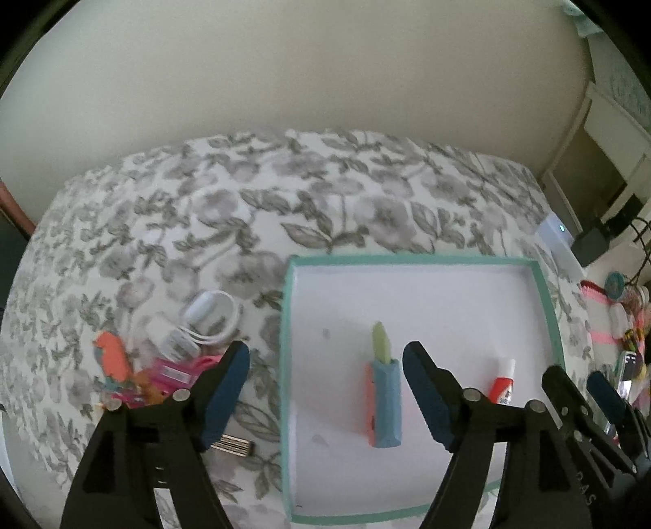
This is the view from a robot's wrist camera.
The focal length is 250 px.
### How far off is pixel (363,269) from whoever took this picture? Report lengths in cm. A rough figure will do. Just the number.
24

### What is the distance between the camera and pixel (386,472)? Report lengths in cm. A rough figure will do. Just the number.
16

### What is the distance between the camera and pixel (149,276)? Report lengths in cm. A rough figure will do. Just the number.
25

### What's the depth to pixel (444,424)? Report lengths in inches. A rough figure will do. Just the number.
3

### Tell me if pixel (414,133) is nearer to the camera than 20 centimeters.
nope

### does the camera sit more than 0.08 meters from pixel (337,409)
yep

